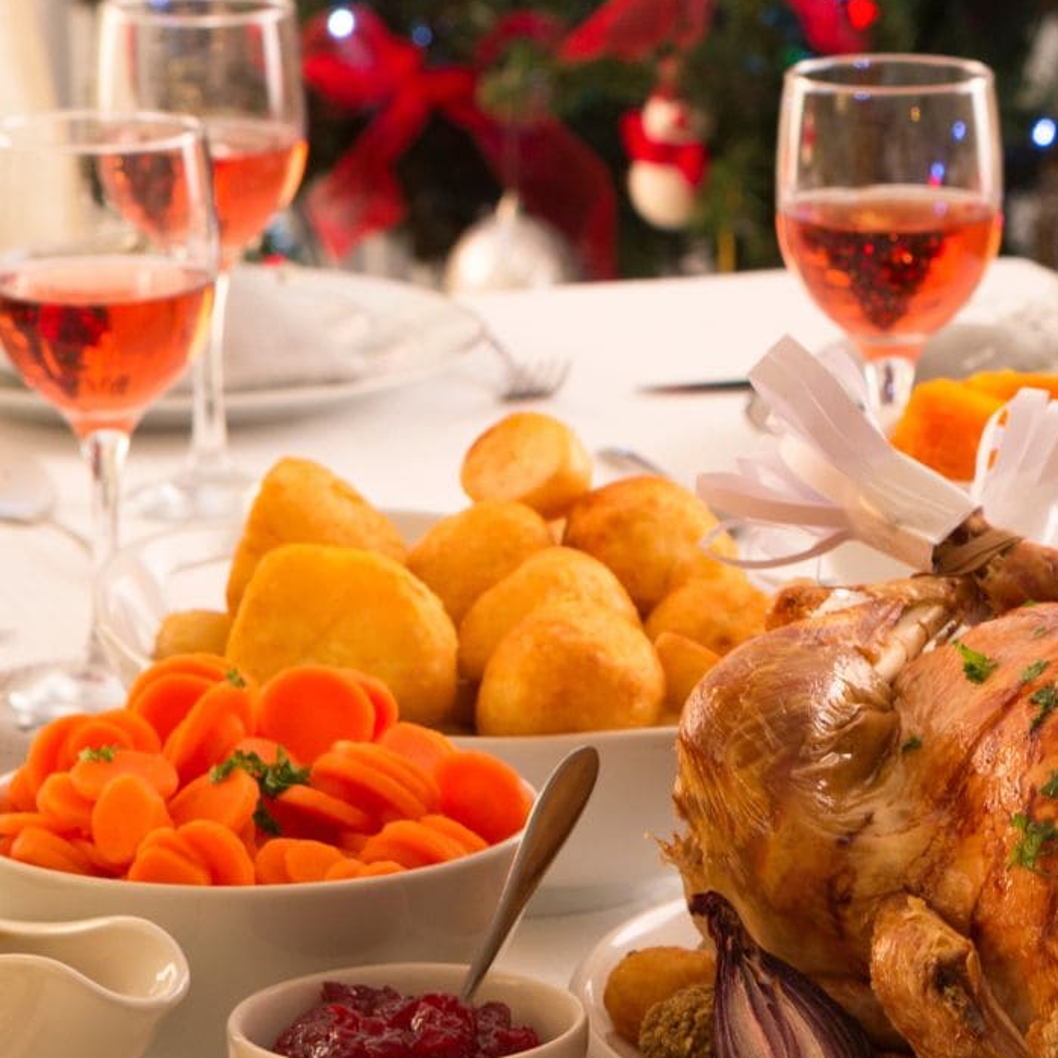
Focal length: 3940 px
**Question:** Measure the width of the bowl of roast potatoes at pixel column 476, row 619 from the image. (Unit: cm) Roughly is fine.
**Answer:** Approx. 21 centimeters.

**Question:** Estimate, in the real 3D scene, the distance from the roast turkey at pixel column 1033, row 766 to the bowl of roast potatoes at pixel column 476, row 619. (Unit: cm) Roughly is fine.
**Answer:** Approx. 34 centimeters.

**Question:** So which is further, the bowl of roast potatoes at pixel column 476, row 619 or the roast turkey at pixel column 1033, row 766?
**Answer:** The bowl of roast potatoes.

